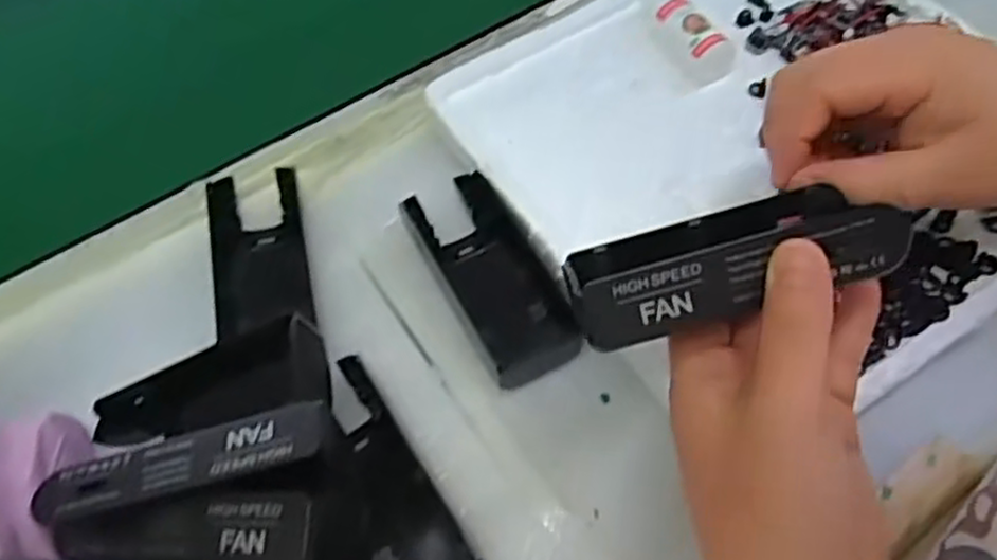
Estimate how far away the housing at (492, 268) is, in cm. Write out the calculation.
Edge pixels: (455, 180), (562, 367)
True span ~ 10.1 cm
Span in pixels = sqrt((562 - 455)**2 + (367 - 180)**2) = 215 px
Focal length ~ 790 px
Depth = focal length * true span / span in pixels = 790 * 10.1 / 215 = 37.1 cm
